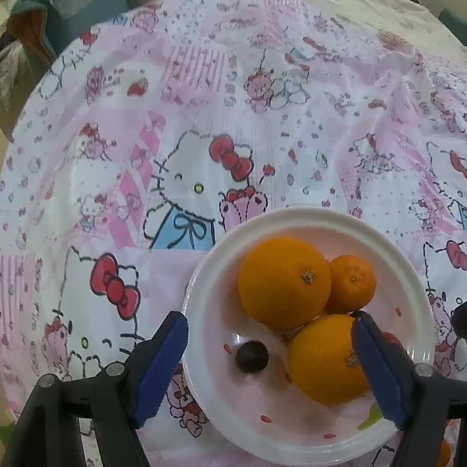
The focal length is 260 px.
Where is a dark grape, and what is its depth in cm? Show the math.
Pixel: (251, 357)
Edge pixels: (234, 357), (269, 357)
Size in the image = 269 - 234 = 35 px
Real size ≈ 2.3 cm
Depth = focal length × real size / size in the image = 260 × 2.3 / 35 = 17.1 cm
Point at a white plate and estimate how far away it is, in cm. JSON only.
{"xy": [216, 282], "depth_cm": 17.7}
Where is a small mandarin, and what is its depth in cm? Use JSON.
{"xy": [352, 284], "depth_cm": 18.2}
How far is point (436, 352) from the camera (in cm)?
18.6
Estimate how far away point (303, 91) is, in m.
0.282
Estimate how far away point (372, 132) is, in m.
0.278
